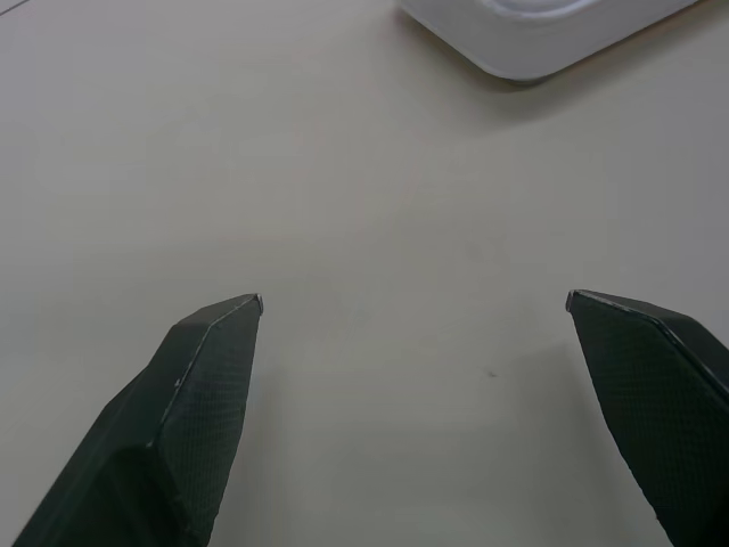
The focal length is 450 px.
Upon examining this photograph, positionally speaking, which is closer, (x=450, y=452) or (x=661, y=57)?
(x=450, y=452)

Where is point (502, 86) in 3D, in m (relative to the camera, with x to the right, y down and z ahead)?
(0.049, -0.067, 0.158)

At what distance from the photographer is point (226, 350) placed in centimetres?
7.8

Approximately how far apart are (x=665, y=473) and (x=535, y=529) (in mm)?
25

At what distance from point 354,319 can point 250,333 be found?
0.101ft

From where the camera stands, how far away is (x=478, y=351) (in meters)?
0.11

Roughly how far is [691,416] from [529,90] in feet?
0.41

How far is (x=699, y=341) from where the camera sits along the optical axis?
0.07m

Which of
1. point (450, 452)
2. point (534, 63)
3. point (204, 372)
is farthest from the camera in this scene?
point (534, 63)

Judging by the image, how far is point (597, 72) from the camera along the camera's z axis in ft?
0.51

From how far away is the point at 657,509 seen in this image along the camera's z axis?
0.07m

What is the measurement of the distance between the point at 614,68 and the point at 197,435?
0.17 m

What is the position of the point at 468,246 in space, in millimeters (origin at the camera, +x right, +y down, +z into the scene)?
(29, -8, 124)

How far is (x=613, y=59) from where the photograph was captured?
15.6 cm

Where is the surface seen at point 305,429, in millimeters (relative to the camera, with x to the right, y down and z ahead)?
(-13, 34, 98)

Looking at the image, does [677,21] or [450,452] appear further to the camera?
[677,21]

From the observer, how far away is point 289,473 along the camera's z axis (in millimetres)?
93

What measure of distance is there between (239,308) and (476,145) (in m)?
0.10

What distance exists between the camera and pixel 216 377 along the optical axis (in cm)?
7.3

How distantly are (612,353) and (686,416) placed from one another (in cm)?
2.0

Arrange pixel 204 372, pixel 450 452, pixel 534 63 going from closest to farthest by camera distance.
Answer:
pixel 204 372
pixel 450 452
pixel 534 63

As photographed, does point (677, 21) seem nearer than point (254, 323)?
No

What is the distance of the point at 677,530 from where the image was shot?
0.07 metres
